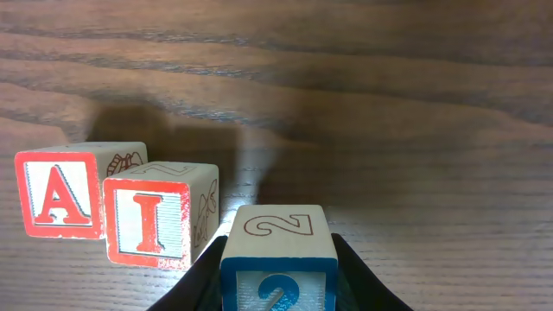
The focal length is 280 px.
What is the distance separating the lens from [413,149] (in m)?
0.107

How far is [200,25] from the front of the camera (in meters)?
0.109

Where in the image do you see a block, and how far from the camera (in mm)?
[61,195], 92 mm

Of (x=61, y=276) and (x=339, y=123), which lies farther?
(x=61, y=276)

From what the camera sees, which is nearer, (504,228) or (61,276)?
(504,228)

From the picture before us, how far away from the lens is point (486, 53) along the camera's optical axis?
9.9 cm

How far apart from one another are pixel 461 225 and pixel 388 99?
5.7 cm

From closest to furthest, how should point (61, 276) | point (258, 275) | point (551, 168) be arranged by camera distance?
1. point (258, 275)
2. point (551, 168)
3. point (61, 276)

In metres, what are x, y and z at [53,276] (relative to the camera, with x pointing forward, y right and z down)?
(0.134, -0.106, 0.059)

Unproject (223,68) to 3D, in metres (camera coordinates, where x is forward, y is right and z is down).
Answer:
(0.110, -0.020, -0.034)

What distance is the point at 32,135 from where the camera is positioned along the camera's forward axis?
0.123m

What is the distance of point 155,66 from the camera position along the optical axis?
0.113 m

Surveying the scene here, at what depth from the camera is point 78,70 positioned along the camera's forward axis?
0.117 meters

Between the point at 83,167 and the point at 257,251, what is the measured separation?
0.063 meters

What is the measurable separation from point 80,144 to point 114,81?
2.9 centimetres

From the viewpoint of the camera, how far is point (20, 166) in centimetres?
9.2

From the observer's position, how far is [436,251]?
0.112 m

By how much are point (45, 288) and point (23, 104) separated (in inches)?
3.45
